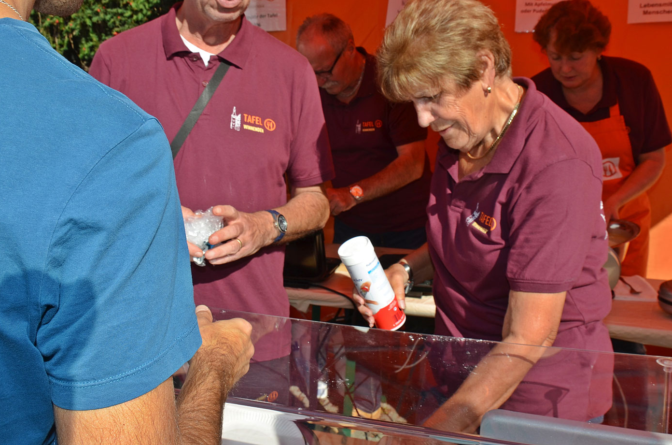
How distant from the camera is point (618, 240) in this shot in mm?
3265

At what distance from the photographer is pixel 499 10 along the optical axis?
485cm

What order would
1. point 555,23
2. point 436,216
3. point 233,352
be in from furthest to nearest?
point 555,23 → point 436,216 → point 233,352

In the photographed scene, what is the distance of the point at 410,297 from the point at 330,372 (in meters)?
1.88

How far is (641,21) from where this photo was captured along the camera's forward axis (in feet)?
14.8

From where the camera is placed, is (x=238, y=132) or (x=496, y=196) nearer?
(x=496, y=196)

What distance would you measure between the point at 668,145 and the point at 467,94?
295 cm

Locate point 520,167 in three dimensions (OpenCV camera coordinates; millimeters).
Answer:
(479, -145, 1736)

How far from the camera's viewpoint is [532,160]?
1706 mm

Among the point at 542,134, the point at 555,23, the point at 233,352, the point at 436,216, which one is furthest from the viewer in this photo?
the point at 555,23

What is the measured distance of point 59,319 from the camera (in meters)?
0.63

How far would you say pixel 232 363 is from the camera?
1034 mm

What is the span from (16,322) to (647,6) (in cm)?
480

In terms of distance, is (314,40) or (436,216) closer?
(436,216)

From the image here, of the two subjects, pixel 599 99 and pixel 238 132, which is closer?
pixel 238 132

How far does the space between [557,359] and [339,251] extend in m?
0.58

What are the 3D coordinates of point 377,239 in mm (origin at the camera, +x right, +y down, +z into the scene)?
(256, 104, 4159)

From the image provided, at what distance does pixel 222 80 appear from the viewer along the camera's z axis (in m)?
2.17

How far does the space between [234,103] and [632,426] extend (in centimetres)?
150

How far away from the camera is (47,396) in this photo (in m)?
0.69

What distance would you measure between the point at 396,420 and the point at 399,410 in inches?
1.3

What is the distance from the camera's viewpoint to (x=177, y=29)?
2.22m

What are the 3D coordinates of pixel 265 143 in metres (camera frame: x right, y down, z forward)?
(-0.24, -0.27, 2.18)
